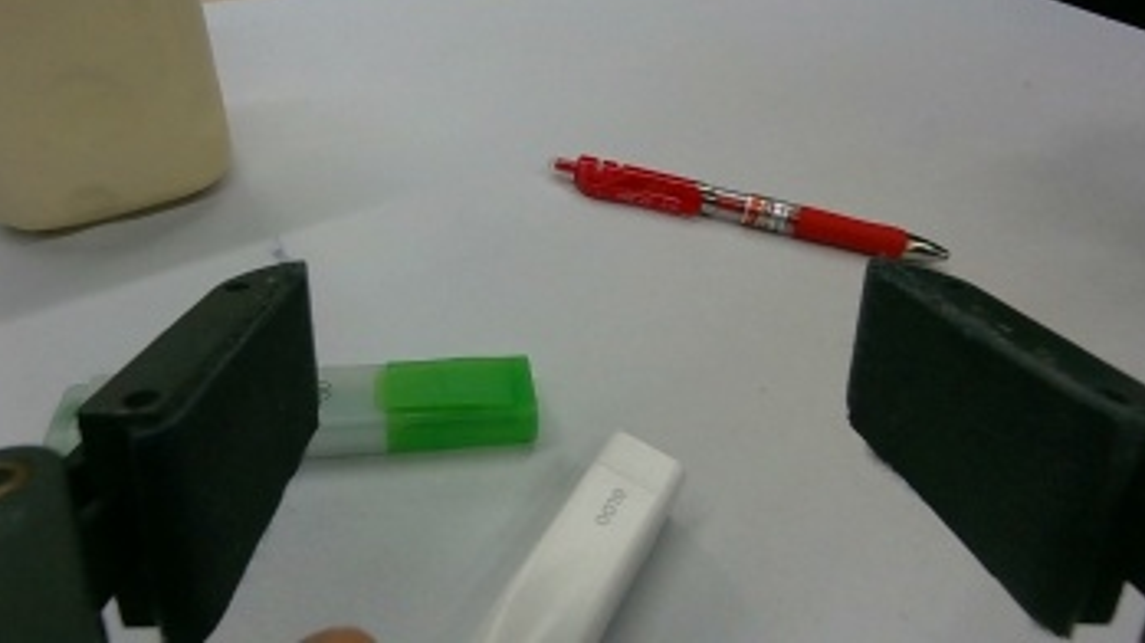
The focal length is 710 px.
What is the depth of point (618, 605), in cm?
14.7
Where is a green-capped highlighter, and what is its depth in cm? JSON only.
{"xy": [437, 405], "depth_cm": 18.3}
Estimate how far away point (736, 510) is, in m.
0.181
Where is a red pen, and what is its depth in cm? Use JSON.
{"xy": [611, 182], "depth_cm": 27.6}
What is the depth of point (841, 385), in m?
0.215
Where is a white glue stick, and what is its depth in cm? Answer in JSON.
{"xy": [556, 608], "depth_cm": 14.0}
